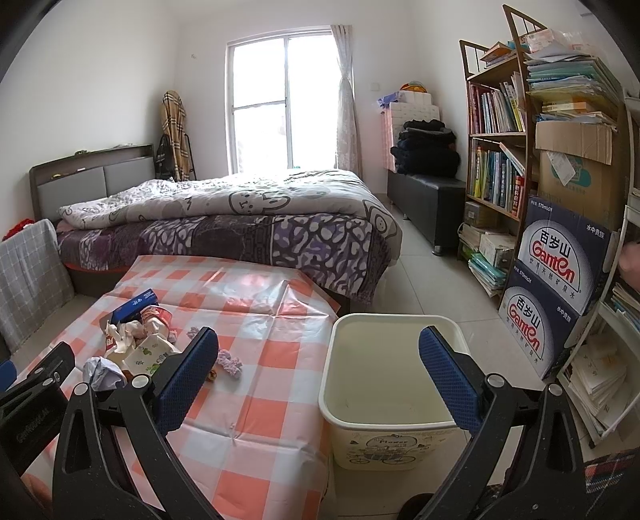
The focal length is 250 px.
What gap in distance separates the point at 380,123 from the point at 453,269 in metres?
1.877

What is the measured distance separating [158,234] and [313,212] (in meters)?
0.550

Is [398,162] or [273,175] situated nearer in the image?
[273,175]

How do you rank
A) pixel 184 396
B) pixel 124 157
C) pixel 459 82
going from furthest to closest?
pixel 124 157 → pixel 459 82 → pixel 184 396

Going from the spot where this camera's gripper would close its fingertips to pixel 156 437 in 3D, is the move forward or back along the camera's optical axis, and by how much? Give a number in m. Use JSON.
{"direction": "back", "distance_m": 0.089}

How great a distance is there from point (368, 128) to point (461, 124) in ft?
3.596

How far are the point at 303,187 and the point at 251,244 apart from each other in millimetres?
274

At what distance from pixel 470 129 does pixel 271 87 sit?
2.297 m

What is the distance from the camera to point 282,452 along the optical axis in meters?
0.209

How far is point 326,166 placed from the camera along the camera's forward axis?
261.3cm

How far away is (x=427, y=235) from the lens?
4.409 feet

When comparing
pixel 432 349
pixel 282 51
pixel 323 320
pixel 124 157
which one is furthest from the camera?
pixel 282 51

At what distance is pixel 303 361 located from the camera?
339mm

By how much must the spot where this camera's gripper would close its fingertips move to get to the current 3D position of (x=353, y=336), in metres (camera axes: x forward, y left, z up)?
(0.306, -0.058, -0.100)

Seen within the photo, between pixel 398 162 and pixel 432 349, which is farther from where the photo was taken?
pixel 398 162

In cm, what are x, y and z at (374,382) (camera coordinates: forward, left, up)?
(48.1, -11.6, -26.0)

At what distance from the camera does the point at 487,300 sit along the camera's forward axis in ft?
2.820

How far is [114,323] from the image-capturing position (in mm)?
346

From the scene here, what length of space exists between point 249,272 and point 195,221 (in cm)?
33.9

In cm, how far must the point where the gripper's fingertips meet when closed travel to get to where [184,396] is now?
7.9

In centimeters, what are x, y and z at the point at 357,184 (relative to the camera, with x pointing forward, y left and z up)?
(111.0, -17.5, 36.5)

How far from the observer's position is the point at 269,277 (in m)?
0.581

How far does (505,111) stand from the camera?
61.5cm

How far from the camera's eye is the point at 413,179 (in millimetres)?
1504

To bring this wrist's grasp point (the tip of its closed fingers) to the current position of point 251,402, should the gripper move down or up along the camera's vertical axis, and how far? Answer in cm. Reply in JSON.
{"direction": "down", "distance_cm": 14.4}

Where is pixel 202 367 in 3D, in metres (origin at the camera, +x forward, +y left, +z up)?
(0.088, 0.050, -0.044)
